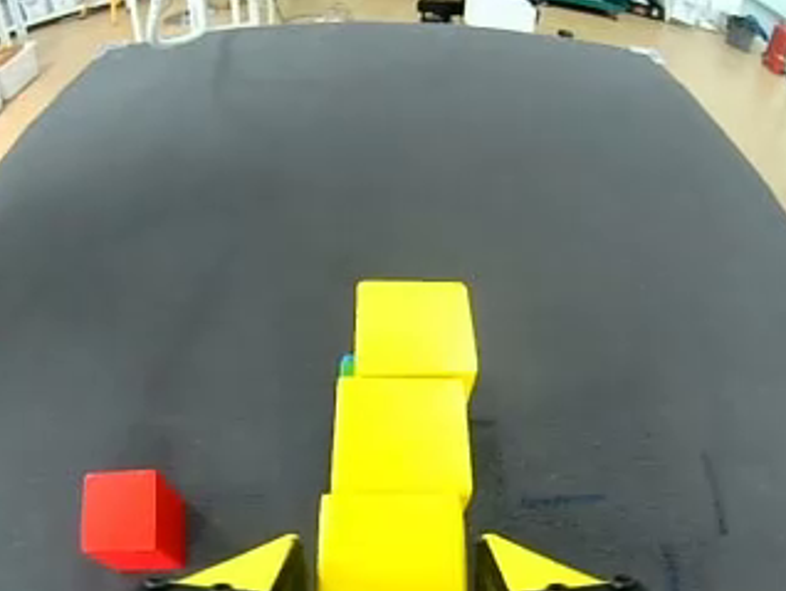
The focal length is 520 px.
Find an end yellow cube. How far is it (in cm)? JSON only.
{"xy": [411, 322], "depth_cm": 13.2}
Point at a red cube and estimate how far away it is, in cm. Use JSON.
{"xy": [132, 513], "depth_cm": 15.4}
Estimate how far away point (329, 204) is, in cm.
29.9
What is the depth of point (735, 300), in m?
0.27
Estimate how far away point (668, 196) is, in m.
0.33
